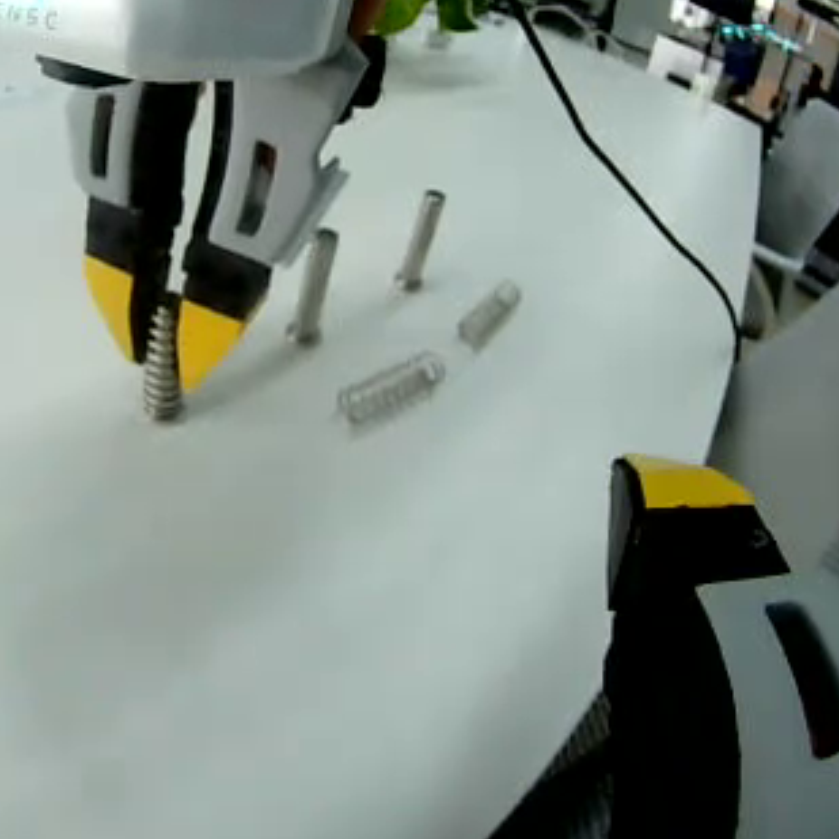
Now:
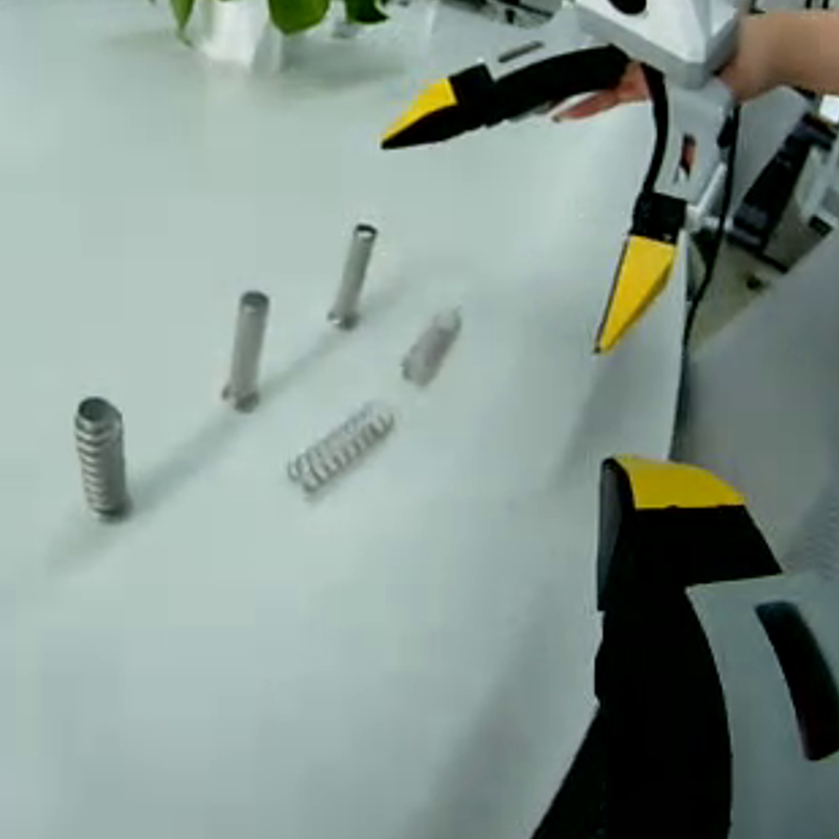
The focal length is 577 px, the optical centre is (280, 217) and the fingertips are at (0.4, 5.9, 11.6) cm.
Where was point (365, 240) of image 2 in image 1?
[432, 205]
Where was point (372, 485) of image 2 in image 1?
[420, 428]
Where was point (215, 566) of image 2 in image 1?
[259, 478]
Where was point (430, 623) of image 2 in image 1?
[466, 563]
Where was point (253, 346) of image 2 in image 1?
[319, 288]
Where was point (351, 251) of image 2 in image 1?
[420, 217]
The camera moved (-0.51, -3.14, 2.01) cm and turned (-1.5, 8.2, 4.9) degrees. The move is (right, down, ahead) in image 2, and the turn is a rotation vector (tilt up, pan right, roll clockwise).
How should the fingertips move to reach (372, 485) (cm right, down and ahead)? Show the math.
Same point in image 1: (420, 428)
Lens distortion: too large to triangulate
Estimated depth ≈ 21.6 cm
Right of the camera ≈ 3.8 cm
Down from the camera ≈ 11.0 cm
From the fingertips = (right, down, depth) - fingertips = (3.8, 11.0, 21.6) - (0.4, 5.9, 11.6) = (3.4, 5.1, 10.0) cm
Between the fingers? no
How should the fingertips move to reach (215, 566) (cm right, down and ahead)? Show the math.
Same point in image 1: (259, 478)
Lens distortion: too large to triangulate
Estimated depth ≈ 17.6 cm
Right of the camera ≈ -2.3 cm
Down from the camera ≈ 12.3 cm
From the fingertips = (right, down, depth) - fingertips = (-2.3, 12.3, 17.6) - (0.4, 5.9, 11.6) = (-2.7, 6.4, 6.0) cm
Between the fingers? no
